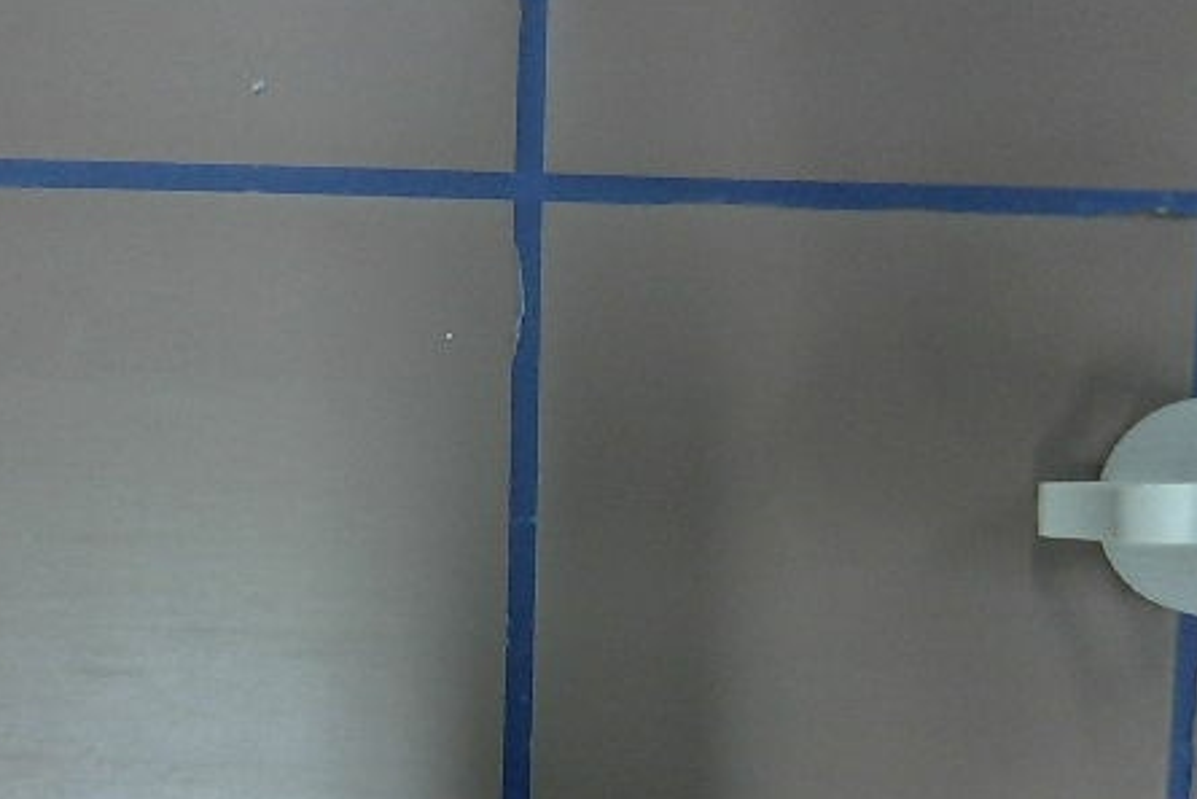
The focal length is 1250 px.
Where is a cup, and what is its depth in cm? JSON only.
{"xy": [1187, 512], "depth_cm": 36.3}
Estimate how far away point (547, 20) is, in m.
0.44
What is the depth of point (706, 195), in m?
0.44
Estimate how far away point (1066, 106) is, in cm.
44.1
